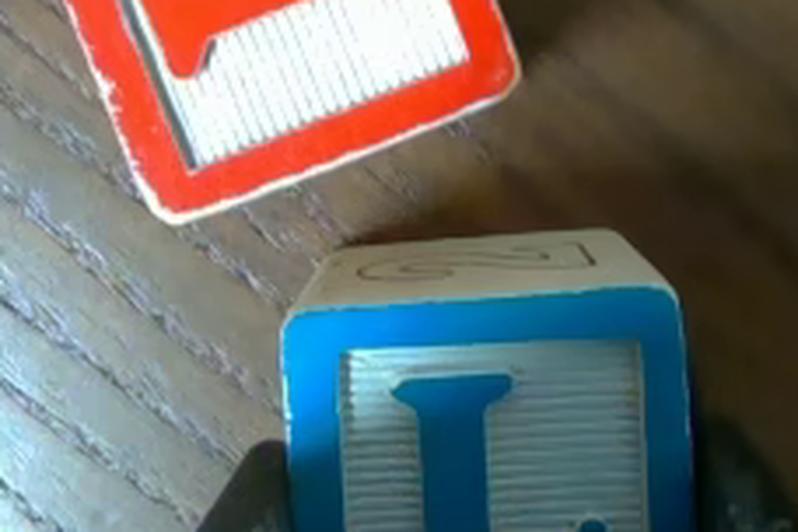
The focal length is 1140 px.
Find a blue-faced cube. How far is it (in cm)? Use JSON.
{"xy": [484, 351], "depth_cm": 8.6}
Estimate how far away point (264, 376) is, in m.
0.116
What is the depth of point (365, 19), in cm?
8.4
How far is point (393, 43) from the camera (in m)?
0.084
